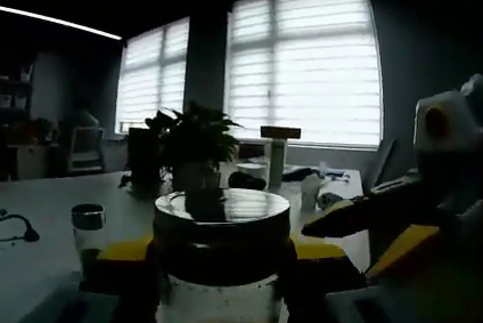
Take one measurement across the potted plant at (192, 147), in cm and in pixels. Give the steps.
Real size ≈ 29.4 cm
Endpoints: (160, 159), (229, 134)
Size in the image = √((229 − 160)² + (159 − 134)²) = 73 px
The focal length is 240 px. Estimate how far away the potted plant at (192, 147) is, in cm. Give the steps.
Depth = focal length × real size ÷ size in the image = 240 × 29.4 ÷ 73 = 96.7 cm
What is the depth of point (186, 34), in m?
3.234
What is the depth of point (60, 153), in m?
2.315
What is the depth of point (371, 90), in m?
1.920
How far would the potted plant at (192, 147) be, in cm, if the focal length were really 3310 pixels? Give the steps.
Depth = focal length × real size ÷ size in the image = 3310 × 29.4 ÷ 73 = 1333.1 cm
